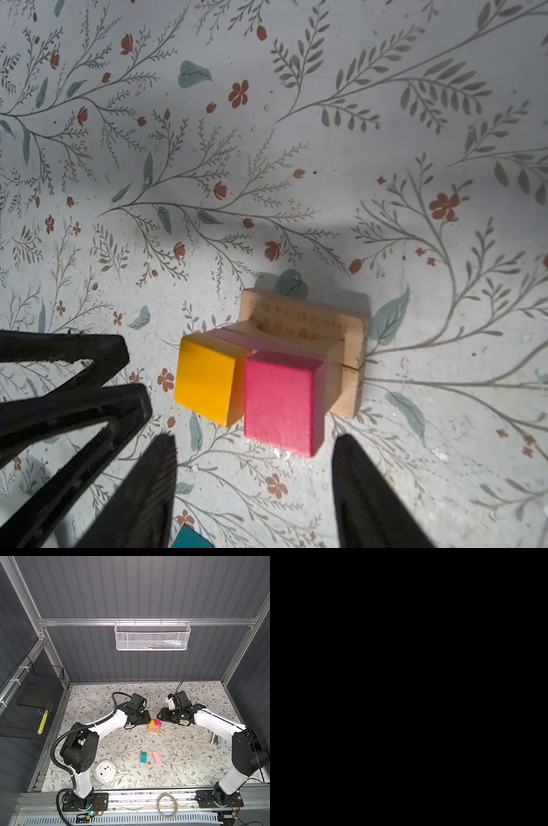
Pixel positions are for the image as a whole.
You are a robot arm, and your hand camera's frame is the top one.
required lateral move for the magenta-red cube near 280,402: right
the magenta-red cube near 280,402 camera range (cm): 12.9
